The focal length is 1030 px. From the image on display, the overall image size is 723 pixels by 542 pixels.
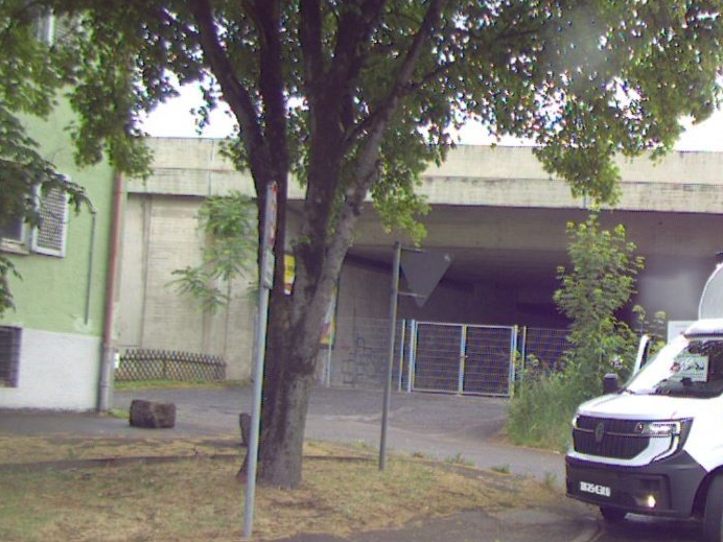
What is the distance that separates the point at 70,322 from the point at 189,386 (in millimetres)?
8943

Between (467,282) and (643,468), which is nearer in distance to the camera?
(643,468)

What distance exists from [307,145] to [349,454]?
14.2ft

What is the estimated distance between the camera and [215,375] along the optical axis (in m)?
30.9

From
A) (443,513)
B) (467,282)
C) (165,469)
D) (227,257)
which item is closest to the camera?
(443,513)

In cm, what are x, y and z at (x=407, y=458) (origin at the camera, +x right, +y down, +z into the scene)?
(62, 239, 1348)

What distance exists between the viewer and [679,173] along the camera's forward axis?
2943cm

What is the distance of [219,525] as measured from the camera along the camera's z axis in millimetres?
9641

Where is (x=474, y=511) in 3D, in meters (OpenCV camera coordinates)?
(1.21, 2.48, 10.80)

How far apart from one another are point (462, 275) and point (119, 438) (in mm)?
31599

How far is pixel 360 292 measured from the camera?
1491 inches

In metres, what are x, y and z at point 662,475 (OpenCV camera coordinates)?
(3.04, 1.97, 9.96)

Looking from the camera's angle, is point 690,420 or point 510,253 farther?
point 510,253

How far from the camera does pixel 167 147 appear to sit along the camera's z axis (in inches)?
1326

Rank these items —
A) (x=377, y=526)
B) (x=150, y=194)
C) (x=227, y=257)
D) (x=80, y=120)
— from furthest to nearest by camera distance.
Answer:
(x=150, y=194) > (x=227, y=257) > (x=80, y=120) > (x=377, y=526)

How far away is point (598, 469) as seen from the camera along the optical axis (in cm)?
1043

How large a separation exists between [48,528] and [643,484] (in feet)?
18.5

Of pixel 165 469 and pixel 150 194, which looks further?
pixel 150 194

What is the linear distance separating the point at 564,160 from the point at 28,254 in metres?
9.06

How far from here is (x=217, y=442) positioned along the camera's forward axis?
1405 centimetres

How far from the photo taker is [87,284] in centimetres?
1878

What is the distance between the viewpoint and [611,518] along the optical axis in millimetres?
11157

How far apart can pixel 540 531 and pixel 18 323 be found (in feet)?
36.1
